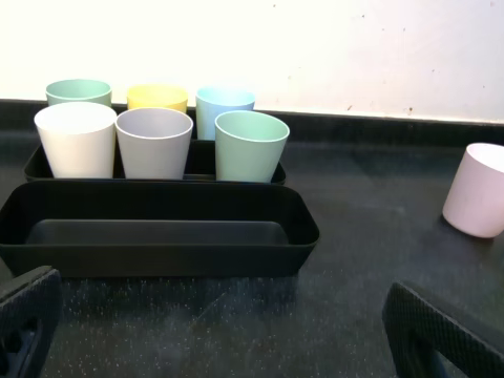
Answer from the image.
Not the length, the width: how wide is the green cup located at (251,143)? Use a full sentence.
Side to side, the width of the green cup located at (251,143) is about 66 mm.
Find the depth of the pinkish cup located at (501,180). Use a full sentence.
The camera's distance to the pinkish cup located at (501,180) comes out to 324 mm.
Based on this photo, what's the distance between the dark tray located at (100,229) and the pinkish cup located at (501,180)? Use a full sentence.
Measured point to point, the dark tray located at (100,229) and the pinkish cup located at (501,180) are 389 mm apart.
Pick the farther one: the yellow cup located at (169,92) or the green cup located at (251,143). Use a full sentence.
Of the yellow cup located at (169,92) and the green cup located at (251,143), the one sitting further away is the yellow cup.
